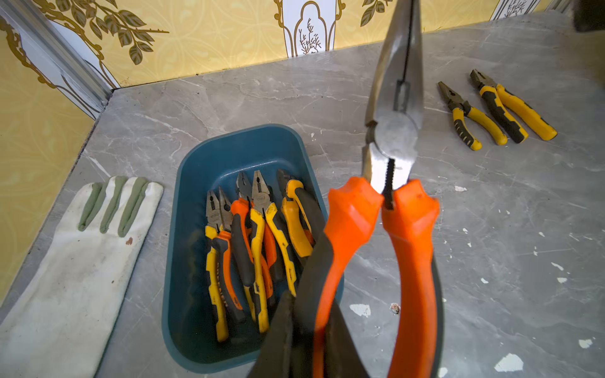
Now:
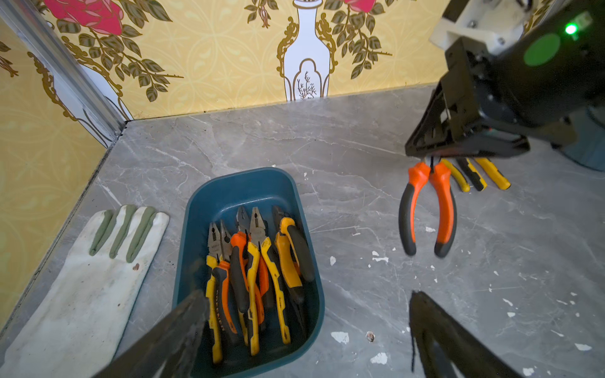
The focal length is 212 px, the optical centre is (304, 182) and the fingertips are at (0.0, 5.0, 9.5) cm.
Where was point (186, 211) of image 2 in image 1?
[177, 178]
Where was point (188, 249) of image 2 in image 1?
[183, 218]
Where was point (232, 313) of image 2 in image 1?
[236, 288]
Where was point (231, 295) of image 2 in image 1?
[233, 267]
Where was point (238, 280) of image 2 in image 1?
[242, 251]
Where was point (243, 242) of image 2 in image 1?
[245, 209]
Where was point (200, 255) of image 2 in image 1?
[198, 226]
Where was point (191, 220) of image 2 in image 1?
[184, 188]
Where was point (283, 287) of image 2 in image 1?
[293, 257]
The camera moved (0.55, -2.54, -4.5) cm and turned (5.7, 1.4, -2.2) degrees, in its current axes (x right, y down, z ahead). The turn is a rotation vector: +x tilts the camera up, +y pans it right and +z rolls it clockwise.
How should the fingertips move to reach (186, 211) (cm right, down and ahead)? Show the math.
In image 1: (177, 178)
Lens distortion: small, but non-square pixels can throw off triangulation
Depth by eye: about 30.2 cm
Right of the camera: about -16.9 cm
Down from the camera: about 3.9 cm
From the fingertips = (right, down, depth) - fingertips = (-16.9, 3.9, 30.2) - (0.0, 5.0, 9.5) = (-16.9, -1.1, 20.7) cm
Would the fingertips close on that exact spot? no
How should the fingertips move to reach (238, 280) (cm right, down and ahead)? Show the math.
In image 1: (242, 251)
Lens distortion: small
With the camera's turn undone = (242, 251) rotated by (-5.7, -1.4, 2.2) degrees = (231, 273)
Parallax in x = 231 - 238 = -7 px, too small to triangulate
Depth by eye: about 25.9 cm
Right of the camera: about -8.1 cm
Down from the camera: about 11.3 cm
From the fingertips = (right, down, depth) - fingertips = (-8.1, 11.3, 25.9) - (0.0, 5.0, 9.5) = (-8.1, 6.3, 16.4) cm
Would the fingertips close on that exact spot? no
